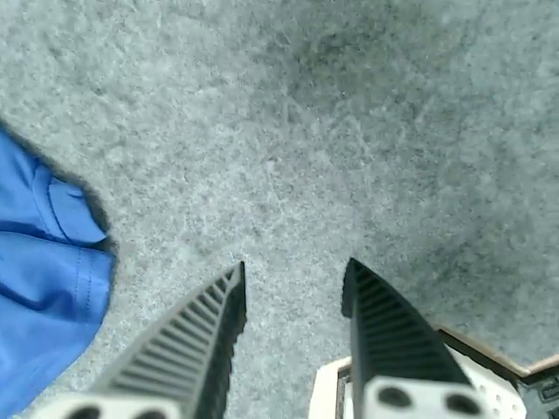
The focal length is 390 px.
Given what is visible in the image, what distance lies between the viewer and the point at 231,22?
0.20 m

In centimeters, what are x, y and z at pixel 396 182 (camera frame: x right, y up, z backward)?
(6.4, 1.5, -21.2)

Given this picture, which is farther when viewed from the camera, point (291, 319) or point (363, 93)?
point (291, 319)

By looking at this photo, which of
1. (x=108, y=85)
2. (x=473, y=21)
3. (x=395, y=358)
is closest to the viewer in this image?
(x=395, y=358)

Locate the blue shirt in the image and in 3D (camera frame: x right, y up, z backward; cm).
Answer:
(39, 278), at (-12.8, -3.7, -21.3)

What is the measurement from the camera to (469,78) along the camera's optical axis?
19.7 centimetres

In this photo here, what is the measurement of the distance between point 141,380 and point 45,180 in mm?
177

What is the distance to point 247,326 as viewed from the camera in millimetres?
240

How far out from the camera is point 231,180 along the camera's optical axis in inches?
8.64

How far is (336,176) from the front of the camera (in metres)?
0.21

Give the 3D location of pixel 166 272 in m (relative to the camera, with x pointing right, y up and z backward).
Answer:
(-0.067, -0.037, -0.237)

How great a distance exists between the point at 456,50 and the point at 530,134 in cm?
5.8

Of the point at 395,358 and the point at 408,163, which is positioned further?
the point at 408,163

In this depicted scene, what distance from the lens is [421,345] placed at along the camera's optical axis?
0.09 metres

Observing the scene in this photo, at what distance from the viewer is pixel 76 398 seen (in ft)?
0.24

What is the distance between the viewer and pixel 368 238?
0.22m

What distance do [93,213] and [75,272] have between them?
35 mm

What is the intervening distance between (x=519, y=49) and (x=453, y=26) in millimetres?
34
